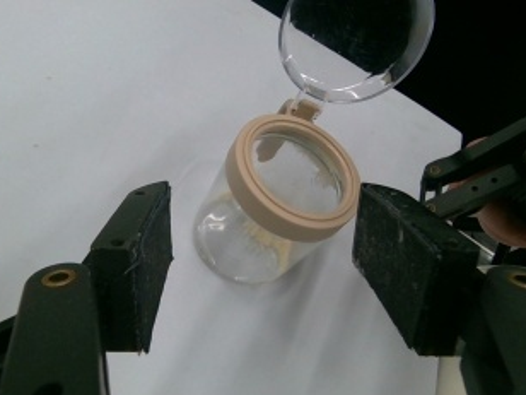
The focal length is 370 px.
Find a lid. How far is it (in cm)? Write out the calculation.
Location: (356, 43)
Edge pixels: (280, 51), (424, 51)
Span in the image = 424 − 280 = 144 px
Real span ≈ 7.8 cm
Distance = focal length × real span / span in the image = 370 × 7.8 / 144 = 20.0 cm
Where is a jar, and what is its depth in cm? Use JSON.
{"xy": [275, 212], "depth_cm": 18.9}
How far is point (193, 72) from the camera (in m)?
0.363
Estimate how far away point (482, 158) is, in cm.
19.6
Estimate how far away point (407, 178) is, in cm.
38.5
